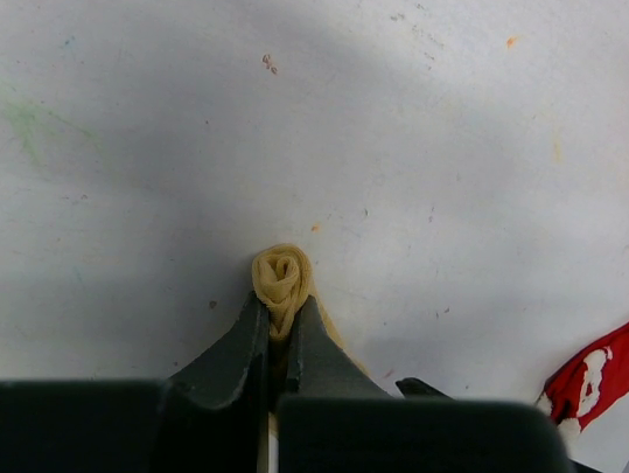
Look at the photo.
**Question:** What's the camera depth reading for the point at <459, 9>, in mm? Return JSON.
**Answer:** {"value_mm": 162}

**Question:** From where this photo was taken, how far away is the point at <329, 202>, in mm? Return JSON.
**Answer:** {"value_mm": 160}

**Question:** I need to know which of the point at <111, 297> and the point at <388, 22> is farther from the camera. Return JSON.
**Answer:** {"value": "point at <388, 22>"}

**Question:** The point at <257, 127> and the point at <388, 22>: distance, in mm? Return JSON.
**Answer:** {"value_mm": 56}

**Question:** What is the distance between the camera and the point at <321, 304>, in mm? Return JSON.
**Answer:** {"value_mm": 174}

